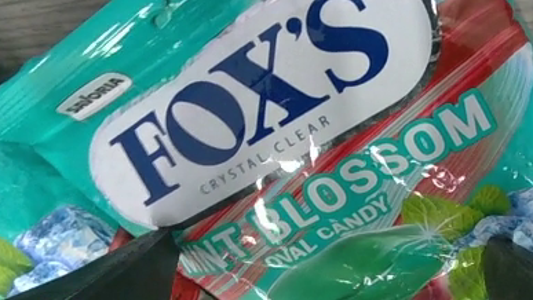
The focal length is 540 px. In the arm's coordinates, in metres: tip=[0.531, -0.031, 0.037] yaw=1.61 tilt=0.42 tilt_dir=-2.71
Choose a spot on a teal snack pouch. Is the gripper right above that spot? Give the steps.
Teal snack pouch: at (317, 92)
Going straight down, the gripper lands at: (329, 242)
Error right in the picture ≈ 0.000 m
Error up in the picture ≈ 0.048 m
Picture right, in the arm's axes = (cos(yaw), sin(yaw)) = (cos(1.61), sin(1.61)) = (-0.039, 0.999)
Picture up, in the arm's axes = (-sin(yaw), cos(yaw)) = (-0.999, -0.039)
Move = error right * picture right + error up * picture up = 0.000 * (-0.039, 0.999) + 0.048 * (-0.999, -0.039) = (-0.048, -0.002) m
New position = tip + move = (0.531, -0.031) + (-0.048, -0.002) = (0.483, -0.033) m
Length of the move = sqrt((-0.048)^2 + (-0.002)^2) = 0.048 m
Lined up (within 0.02 m)? 0.048 >= 0.02, so no
